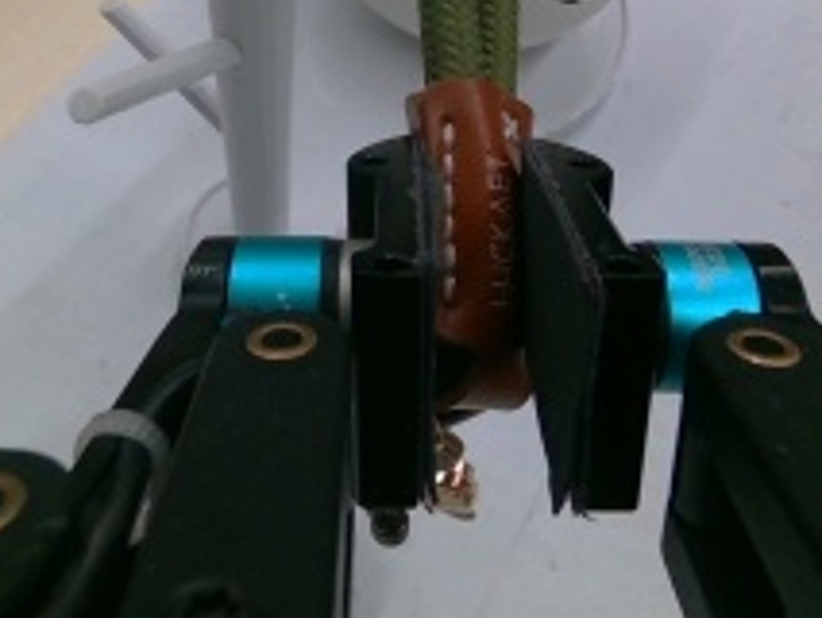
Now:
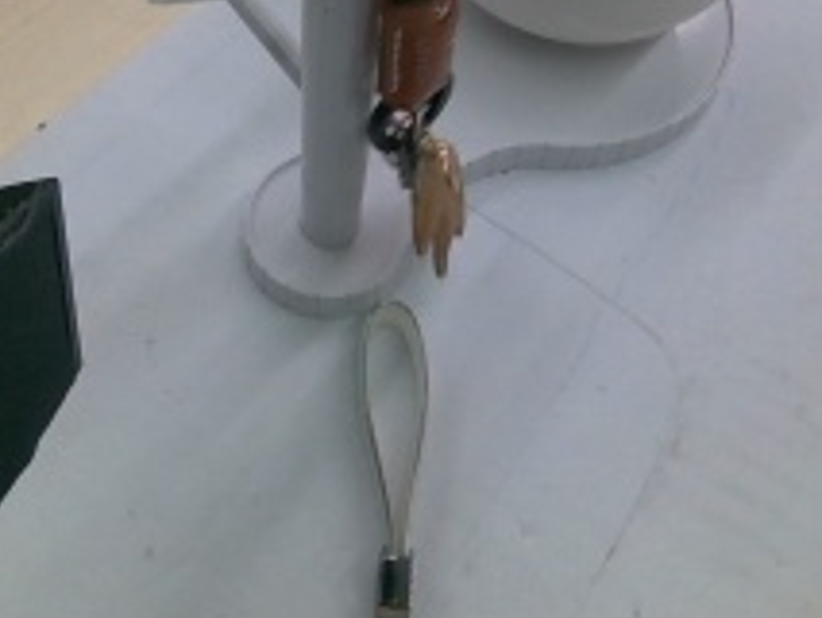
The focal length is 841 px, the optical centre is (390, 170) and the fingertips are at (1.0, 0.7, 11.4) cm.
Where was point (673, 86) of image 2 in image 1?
[571, 86]
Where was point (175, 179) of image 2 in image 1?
[114, 206]
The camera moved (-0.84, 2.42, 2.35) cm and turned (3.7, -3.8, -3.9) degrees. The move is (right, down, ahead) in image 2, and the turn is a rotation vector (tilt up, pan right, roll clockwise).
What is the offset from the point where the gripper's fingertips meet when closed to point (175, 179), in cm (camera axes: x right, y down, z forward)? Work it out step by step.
In image 1: (114, 206)
Lens distortion: small
With the camera's turn undone = (114, 206) rotated by (-3.7, 3.8, 3.9) degrees = (170, 243)
Parallax in y = 243 - 179 = 64 px
Pixels from centre = 243 - 170 = 73 px
Depth = (focal length * move down - pixels from centre * move ahead) / parallax = (841 * 2.42 - 73 * 2.35) / 64 = (2035.22 - 171.55) / 64 = 1863.67 / 64 = 29.1 cm
Right of the camera = (x - centre x) * depth / focal length = (175 - 390) * 29.1 / 841 = -7.4 cm
Down from the camera = (y - centre y) * depth / focal length = (179 - 170) * 29.1 / 841 = 0.3 cm
Offset = (right, down, depth) - fingertips = (-7.4, 0.3, 29.1) - (1.0, 0.7, 11.4) = (-8.4, -0.4, 17.7) cm
Between the fingers? no
